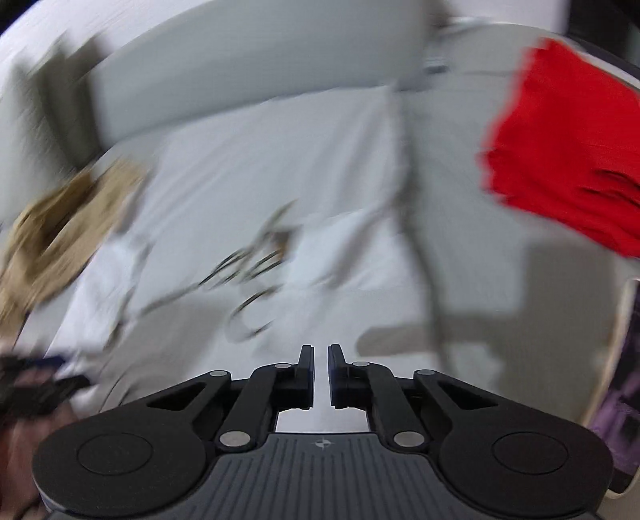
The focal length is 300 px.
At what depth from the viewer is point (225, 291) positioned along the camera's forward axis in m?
0.27

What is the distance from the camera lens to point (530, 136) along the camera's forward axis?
0.19 meters

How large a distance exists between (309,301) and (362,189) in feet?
0.56

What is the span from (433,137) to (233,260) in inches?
11.78

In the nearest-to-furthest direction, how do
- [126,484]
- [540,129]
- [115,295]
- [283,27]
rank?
[126,484] < [540,129] < [115,295] < [283,27]

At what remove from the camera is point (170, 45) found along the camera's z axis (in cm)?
45.8

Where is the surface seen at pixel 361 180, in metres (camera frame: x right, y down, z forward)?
(0.047, -0.121, 0.349)

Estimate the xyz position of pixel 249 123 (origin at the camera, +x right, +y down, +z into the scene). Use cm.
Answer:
(-13.5, -28.2, 47.5)

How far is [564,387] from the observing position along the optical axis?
0.15 m

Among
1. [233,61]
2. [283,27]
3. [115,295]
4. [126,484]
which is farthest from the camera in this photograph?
[233,61]

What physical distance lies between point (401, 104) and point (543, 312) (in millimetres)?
406

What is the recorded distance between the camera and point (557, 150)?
0.596 ft

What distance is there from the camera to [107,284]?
30.2 centimetres

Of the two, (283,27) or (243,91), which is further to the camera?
(243,91)

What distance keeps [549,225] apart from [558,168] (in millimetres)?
53

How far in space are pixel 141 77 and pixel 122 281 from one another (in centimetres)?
60.6

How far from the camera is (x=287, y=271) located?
0.26 m

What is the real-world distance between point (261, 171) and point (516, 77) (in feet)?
1.30

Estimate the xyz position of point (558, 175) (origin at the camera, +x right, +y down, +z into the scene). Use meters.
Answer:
(0.204, -0.090, 0.184)

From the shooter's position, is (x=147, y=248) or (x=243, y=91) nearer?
(x=147, y=248)

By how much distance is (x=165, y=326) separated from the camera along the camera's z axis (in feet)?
0.82

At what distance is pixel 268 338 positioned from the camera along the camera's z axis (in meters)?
0.23

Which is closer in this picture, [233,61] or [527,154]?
[527,154]
